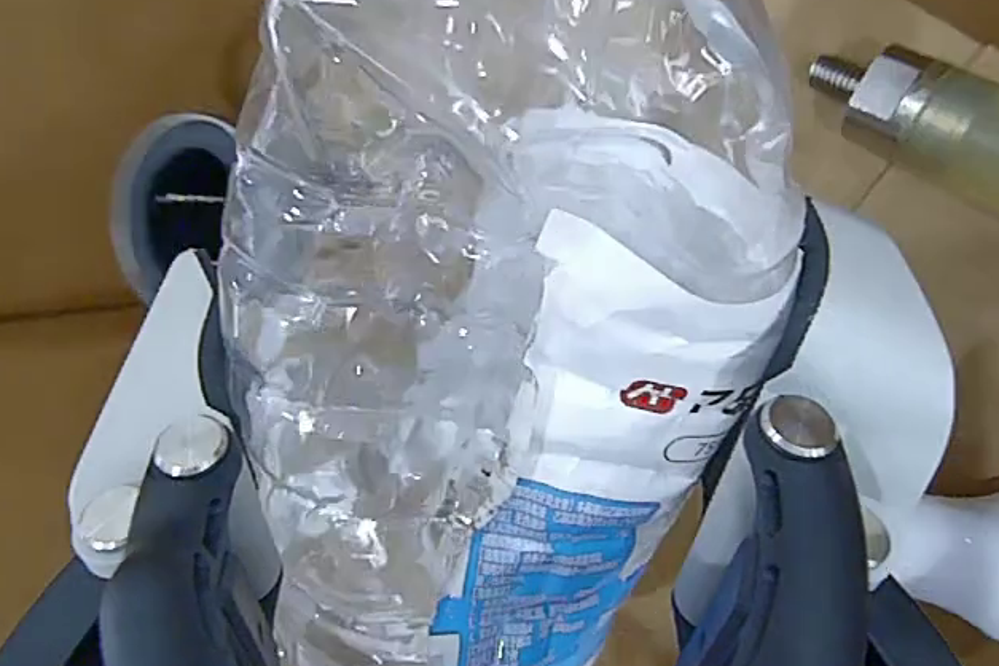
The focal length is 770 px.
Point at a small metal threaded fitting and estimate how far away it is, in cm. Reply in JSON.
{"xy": [950, 125], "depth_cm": 16.1}
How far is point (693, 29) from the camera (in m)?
0.08
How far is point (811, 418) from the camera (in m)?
0.08
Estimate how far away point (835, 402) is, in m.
0.09
